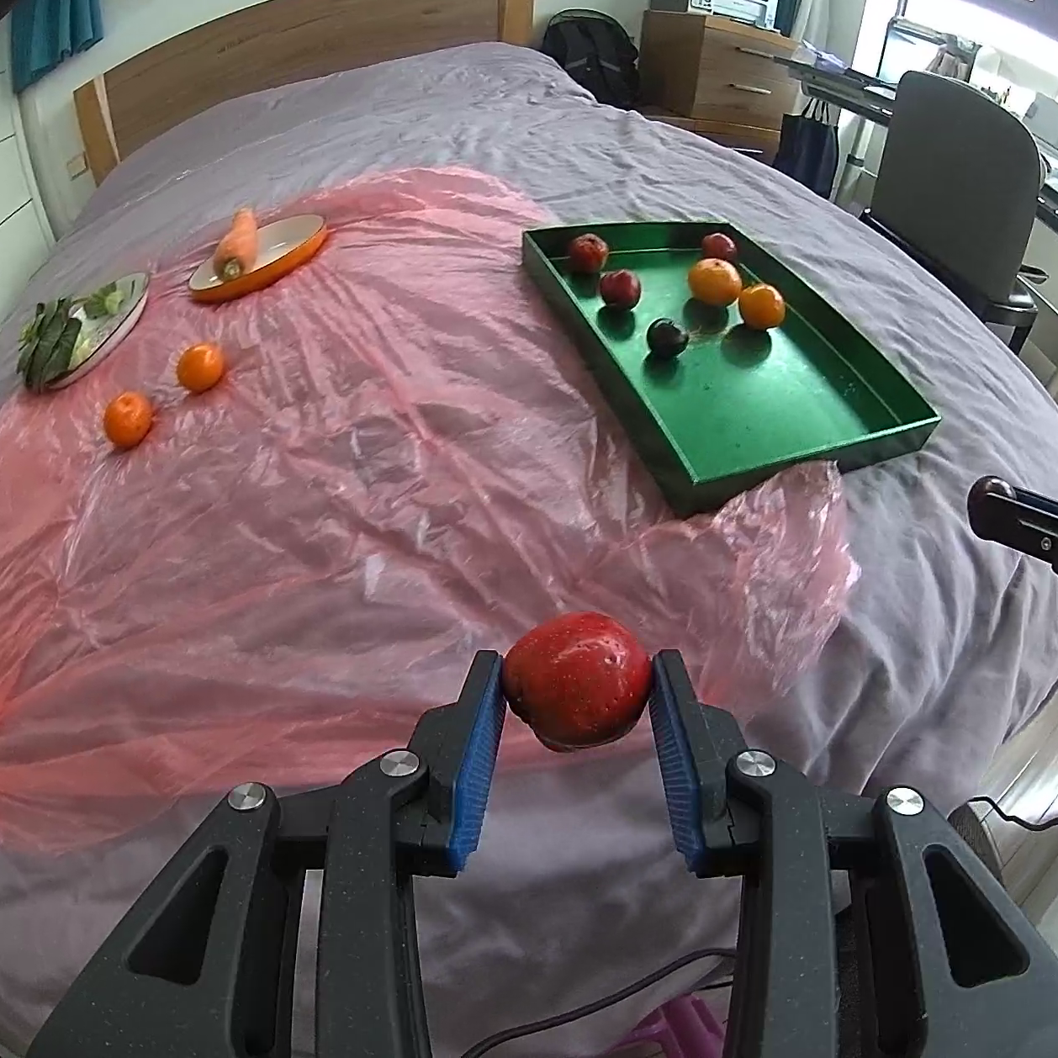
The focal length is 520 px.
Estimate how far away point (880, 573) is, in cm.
24.3
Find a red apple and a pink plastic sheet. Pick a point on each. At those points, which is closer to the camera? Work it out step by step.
Red apple: at (577, 689), depth ≈ 10.1 cm
Pink plastic sheet: at (319, 487), depth ≈ 26.4 cm
Compare the depths: 10.1 < 26.4
Closer to the camera: red apple
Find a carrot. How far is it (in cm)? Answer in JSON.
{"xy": [239, 243], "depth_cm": 38.9}
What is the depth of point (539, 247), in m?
0.40
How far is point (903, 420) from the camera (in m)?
0.33
